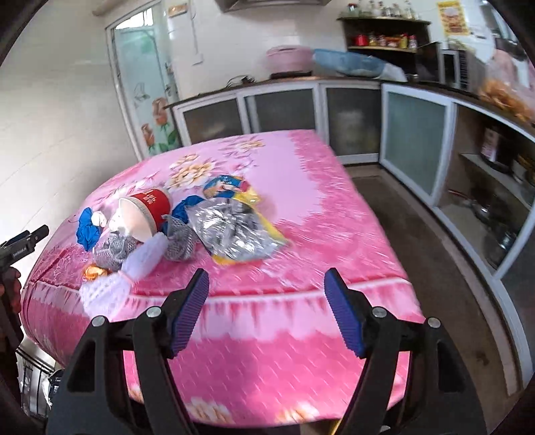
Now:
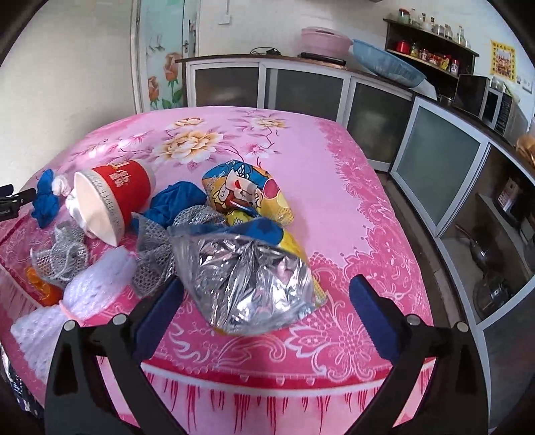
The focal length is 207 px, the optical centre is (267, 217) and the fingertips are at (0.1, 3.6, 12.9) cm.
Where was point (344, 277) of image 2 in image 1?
[302, 229]
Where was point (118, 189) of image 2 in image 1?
[150, 205]
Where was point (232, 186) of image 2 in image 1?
[220, 189]
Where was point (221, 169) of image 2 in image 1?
[213, 182]
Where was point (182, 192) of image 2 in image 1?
[191, 202]
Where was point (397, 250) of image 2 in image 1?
[347, 207]
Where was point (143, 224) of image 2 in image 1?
[170, 219]
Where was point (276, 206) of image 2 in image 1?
[248, 195]
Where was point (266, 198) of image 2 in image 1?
[242, 192]
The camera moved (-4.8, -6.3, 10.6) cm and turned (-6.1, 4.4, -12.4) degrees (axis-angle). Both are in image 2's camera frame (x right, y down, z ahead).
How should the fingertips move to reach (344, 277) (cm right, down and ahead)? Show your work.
Match in image 1: (302, 229)
Lens distortion: too large to triangulate
Estimated depth ≈ 18.0 cm
Right of the camera ≈ 7.3 cm
Down from the camera ≈ 5.7 cm
Offset = (right, down, depth) - fingertips = (7.3, 5.7, 18.0) - (0.1, 3.6, 12.9) = (7.2, 2.1, 5.1) cm
If I closed now, would that point be between the fingertips? no
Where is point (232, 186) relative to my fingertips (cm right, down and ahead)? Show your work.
Match in image 1: (220, 189)
Lens distortion: small
Without the rotation = (220, 189) rotated by (6.1, -4.4, 12.4) degrees = (212, 154)
Disparity in y = 154 - 186 = -32 px
Pixels from centre = 154 - 217 = -63 px
Depth = (focal length * move down - pixels from centre * move ahead) / disparity = (207 * (-6.3) - (-63) * 10.6) / (-32) = (-1304.1 - (-667.8)) / (-32) = -636.3 / (-32) = 19.9 cm
Right of the camera ≈ -3.5 cm
Down from the camera ≈ -3.0 cm
Offset = (right, down, depth) - fingertips = (-3.5, -3.0, 19.9) - (0.1, 3.6, 12.9) = (-3.6, -6.6, 7.0) cm
If I closed now, would that point be between the fingertips? no
